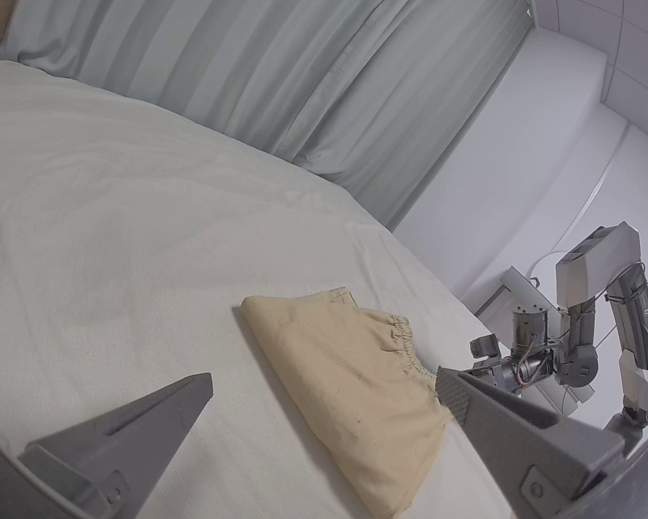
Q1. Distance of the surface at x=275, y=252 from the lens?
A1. 41.0 cm

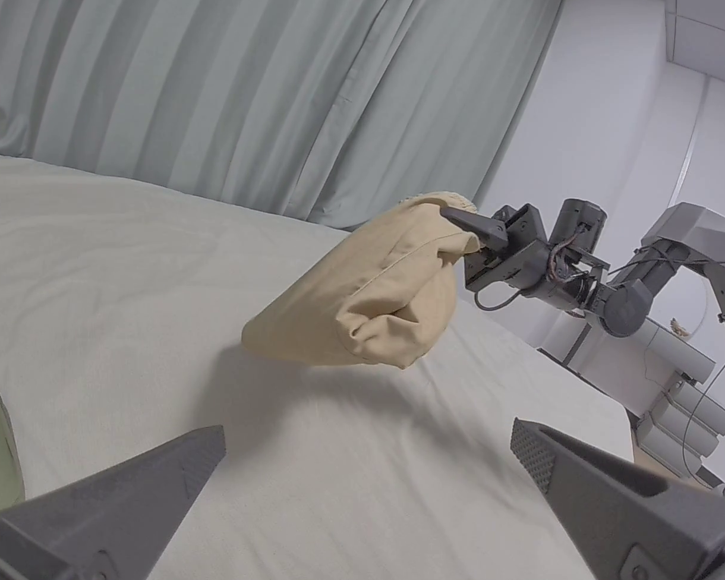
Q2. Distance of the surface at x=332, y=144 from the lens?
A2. 121.5 cm

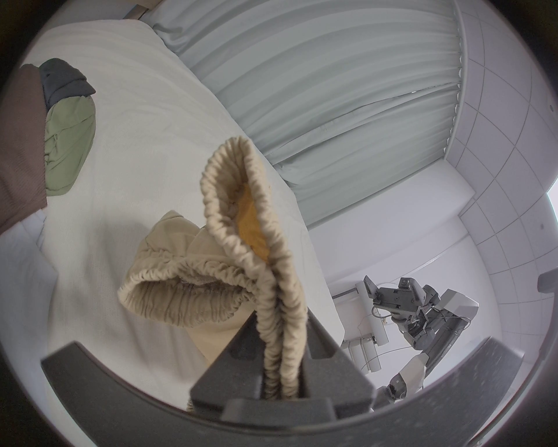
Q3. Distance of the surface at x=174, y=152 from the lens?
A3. 27.8 cm

